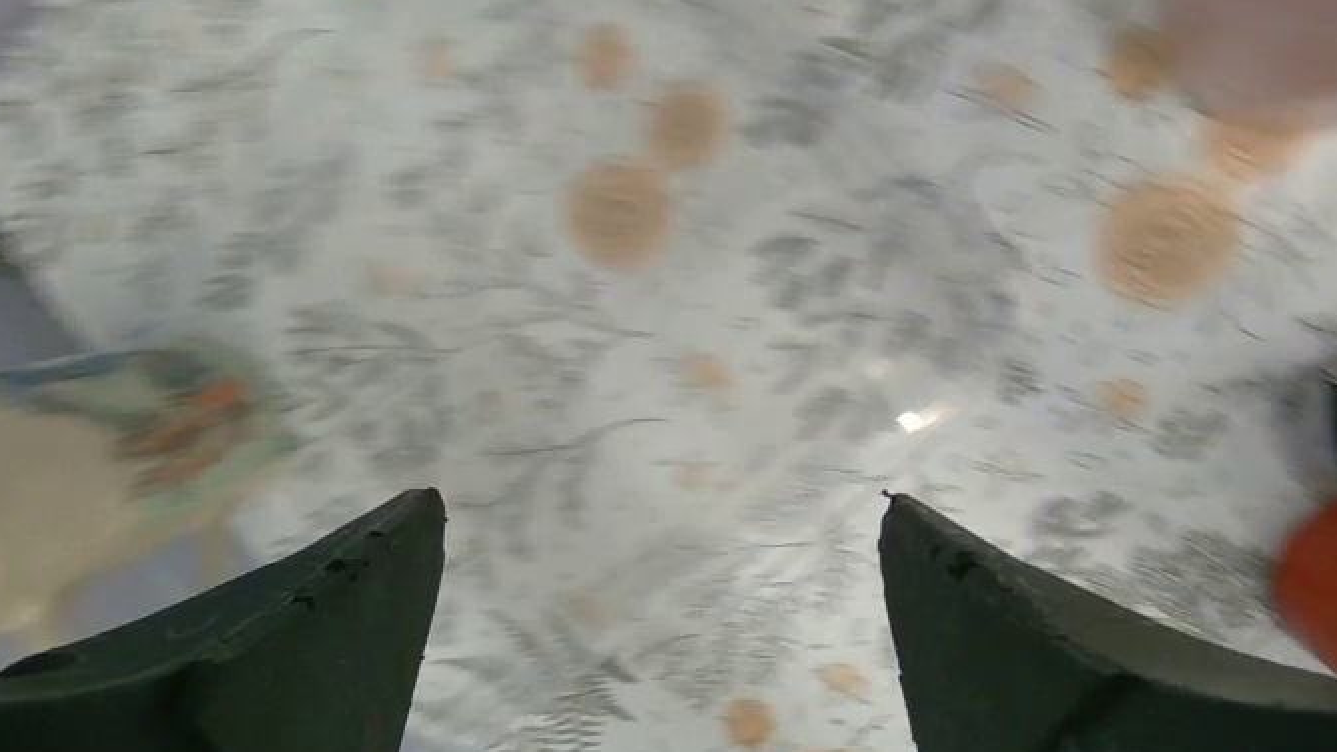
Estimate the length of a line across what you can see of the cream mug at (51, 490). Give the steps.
Actual span ≈ 8.2 cm
Opposite edges: (35, 363), (66, 598)
Apparent span = √((66 − 35)² + (598 − 363)²) = 237 px
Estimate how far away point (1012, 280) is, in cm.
28.4
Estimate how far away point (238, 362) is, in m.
0.38
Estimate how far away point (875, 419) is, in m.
0.31
